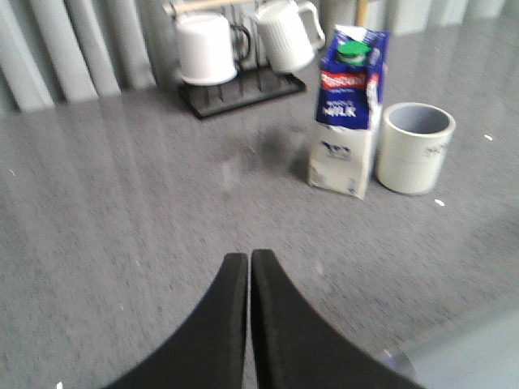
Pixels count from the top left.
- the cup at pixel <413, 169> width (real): 8.2 centimetres
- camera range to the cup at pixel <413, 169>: 51.2 centimetres
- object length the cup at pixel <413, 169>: 12.1 centimetres
